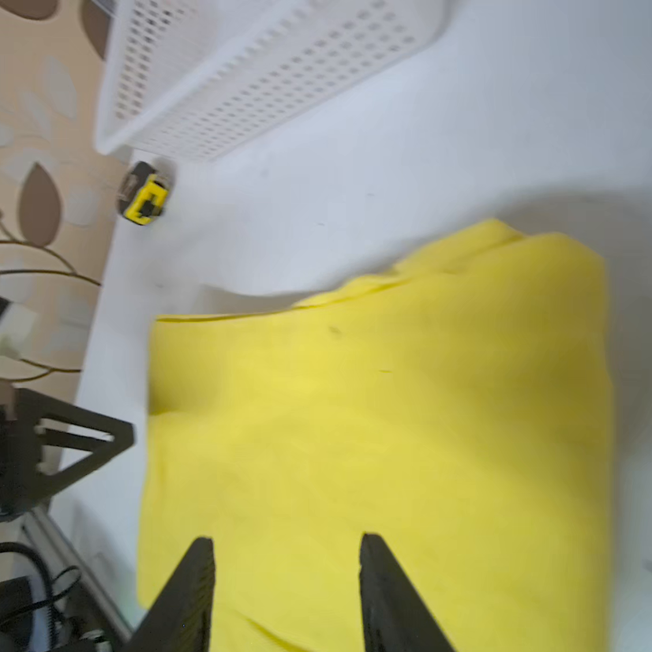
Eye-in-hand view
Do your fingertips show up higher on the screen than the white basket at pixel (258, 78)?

No.

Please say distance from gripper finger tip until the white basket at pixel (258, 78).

Roughly 308mm.

